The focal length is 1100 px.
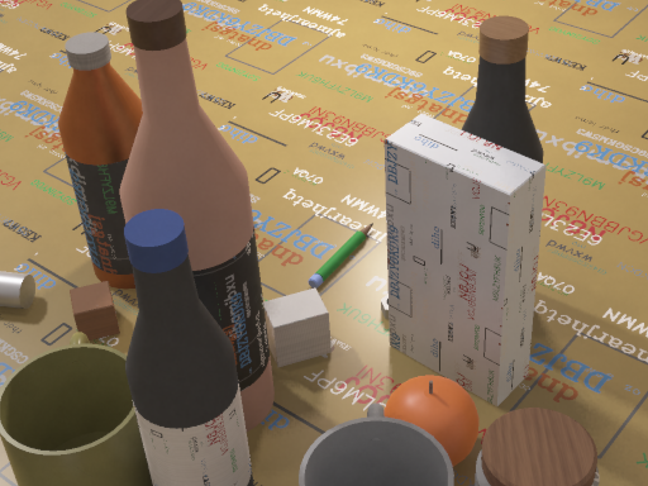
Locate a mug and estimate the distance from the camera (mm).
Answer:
[376, 477], 647 mm

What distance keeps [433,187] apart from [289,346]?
174 millimetres

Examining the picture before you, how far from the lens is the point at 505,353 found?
0.722m

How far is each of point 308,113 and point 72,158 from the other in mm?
305

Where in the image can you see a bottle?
[185,386]

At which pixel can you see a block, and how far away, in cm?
(298, 327), 76.9 cm

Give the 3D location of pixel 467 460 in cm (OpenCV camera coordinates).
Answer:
(9.3, 14.0, 71.5)

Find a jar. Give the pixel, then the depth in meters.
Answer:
(535, 473), 0.586 meters

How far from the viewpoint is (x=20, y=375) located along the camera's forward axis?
26.87 inches

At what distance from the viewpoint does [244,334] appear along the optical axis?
0.693 metres

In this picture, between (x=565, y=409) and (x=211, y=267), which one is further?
(x=565, y=409)

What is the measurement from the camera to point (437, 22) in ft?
3.804

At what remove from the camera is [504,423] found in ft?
2.011

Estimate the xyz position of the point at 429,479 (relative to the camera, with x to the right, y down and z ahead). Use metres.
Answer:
(0.059, 0.133, 0.624)

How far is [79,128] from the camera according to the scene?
77.2 cm

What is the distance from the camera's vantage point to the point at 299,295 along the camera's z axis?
78.5 cm

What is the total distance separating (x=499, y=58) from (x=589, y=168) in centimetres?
30.0

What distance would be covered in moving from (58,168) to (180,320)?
1.535ft

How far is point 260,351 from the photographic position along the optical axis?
716 millimetres
